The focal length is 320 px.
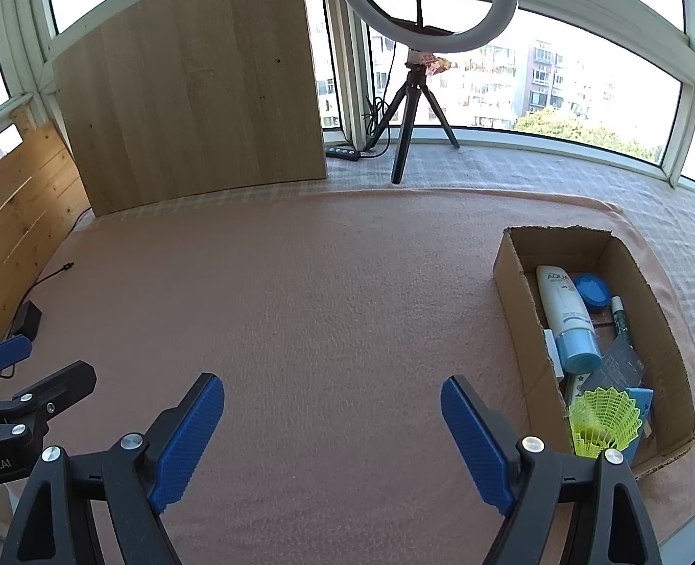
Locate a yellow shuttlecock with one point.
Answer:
(602, 418)

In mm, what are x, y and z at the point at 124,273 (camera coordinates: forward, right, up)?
(400, -342, 17)

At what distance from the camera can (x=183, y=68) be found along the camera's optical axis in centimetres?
37.6

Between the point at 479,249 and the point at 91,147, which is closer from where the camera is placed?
the point at 479,249

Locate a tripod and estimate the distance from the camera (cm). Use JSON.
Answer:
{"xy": [408, 112], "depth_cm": 43.1}

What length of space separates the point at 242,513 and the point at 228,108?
533 millimetres

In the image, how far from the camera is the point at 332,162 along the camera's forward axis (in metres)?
0.55

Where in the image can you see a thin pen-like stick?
[619, 318]

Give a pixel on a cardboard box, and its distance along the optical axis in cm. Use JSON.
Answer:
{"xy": [513, 265], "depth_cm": 26.7}

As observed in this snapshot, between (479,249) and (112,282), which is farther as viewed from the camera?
(112,282)

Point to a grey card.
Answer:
(624, 363)

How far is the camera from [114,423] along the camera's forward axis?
243 mm

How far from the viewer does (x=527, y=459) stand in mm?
62

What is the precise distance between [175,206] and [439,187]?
0.46 metres

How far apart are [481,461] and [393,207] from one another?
1.277 ft

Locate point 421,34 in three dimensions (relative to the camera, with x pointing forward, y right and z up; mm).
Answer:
(333, 109, 347)

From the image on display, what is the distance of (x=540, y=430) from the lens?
198mm

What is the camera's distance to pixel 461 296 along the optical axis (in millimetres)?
318

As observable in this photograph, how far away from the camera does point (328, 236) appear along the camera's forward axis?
0.40 m

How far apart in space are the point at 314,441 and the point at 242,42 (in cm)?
52.8

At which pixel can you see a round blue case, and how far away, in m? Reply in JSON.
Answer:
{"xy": [593, 286], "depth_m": 0.282}

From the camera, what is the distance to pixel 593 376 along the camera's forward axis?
20.1cm

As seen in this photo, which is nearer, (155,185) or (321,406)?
(321,406)
